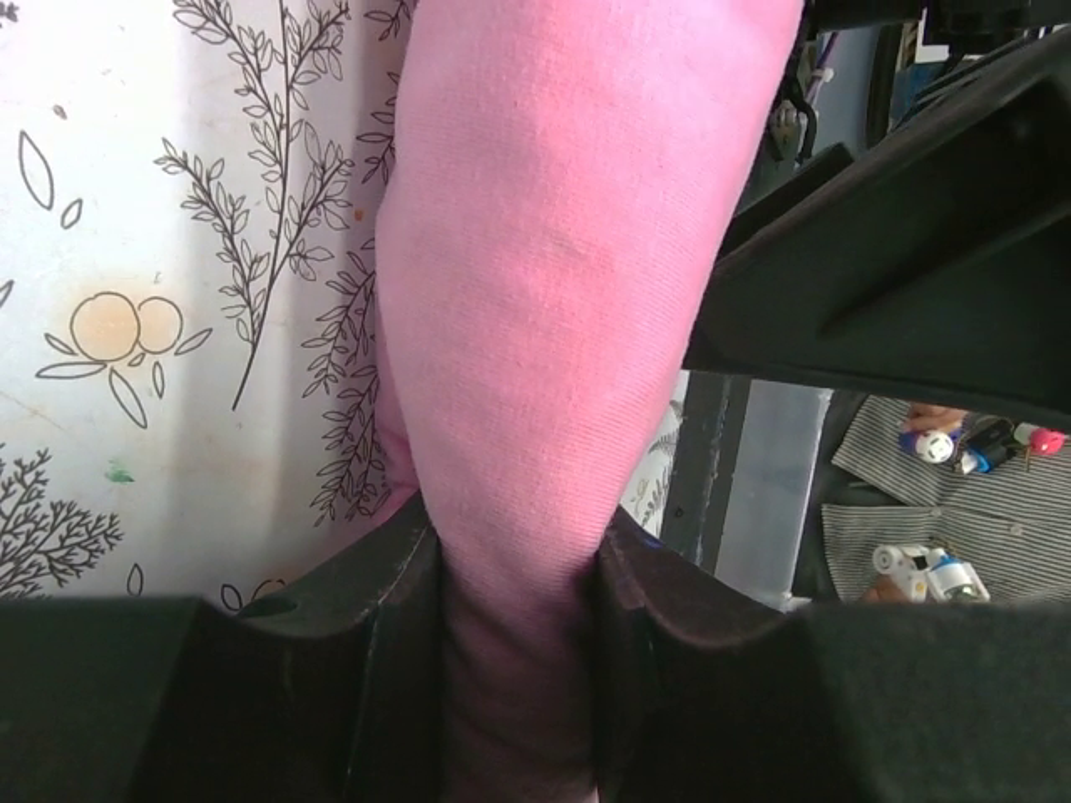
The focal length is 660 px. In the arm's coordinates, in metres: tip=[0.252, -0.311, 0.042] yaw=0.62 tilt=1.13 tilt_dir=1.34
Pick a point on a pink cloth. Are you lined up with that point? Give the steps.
Pink cloth: at (578, 134)
Going straight down, the gripper lands at: (426, 465)
Gap right in the picture ≈ -0.034 m, after correcting for the viewing angle (in raw pixels, the point is right of the landing spot)
Gap up in the picture ≈ 0.067 m
Picture right, in the arm's axes = (cos(yaw), sin(yaw)) = (cos(0.62), sin(0.62)) = (0.814, 0.581)
Picture up, in the arm's axes = (-sin(yaw), cos(yaw)) = (-0.581, 0.814)
Move = gap right * picture right + gap up * picture up = -0.034 * (0.814, 0.581) + 0.067 * (-0.581, 0.814) = (-0.067, 0.035) m
New position = tip + move = (0.252, -0.311) + (-0.067, 0.035) = (0.185, -0.276) m
Length of the move = sqrt((-0.067)^2 + 0.035^2) = 0.076 m
Lined up (within 0.02 m)? 0.076 >= 0.02, so no
